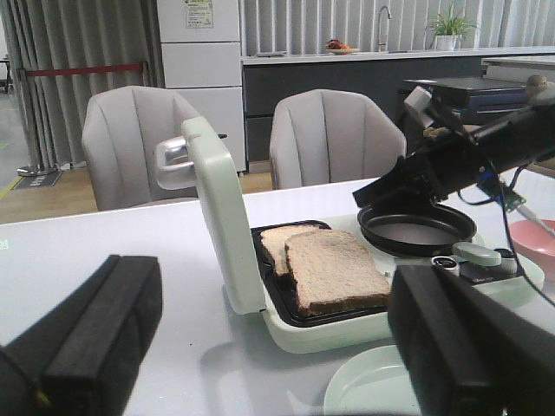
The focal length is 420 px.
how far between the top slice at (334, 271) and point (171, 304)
23.2 cm
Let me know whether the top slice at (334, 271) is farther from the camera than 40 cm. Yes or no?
Yes
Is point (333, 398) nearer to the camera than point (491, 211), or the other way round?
Point (333, 398)
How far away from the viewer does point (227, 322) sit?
53.4 cm
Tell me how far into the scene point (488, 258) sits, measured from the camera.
47.8 cm
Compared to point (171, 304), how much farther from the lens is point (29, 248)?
16.5 cm
